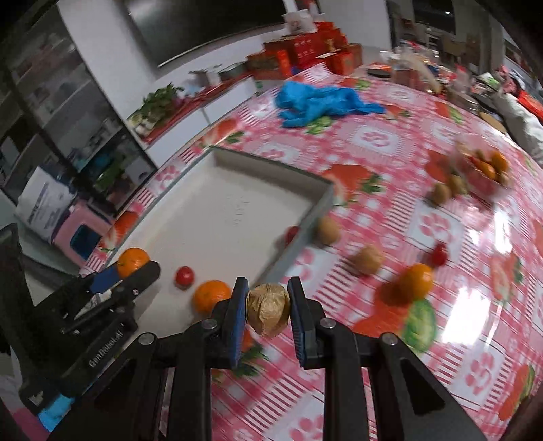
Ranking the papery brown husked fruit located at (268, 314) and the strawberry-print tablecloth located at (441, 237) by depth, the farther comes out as the strawberry-print tablecloth.
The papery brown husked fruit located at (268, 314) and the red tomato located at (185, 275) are 0.146m apart.
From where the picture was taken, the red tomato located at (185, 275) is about 0.209m away.
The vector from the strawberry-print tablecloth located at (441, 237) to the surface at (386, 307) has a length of 0.108m.
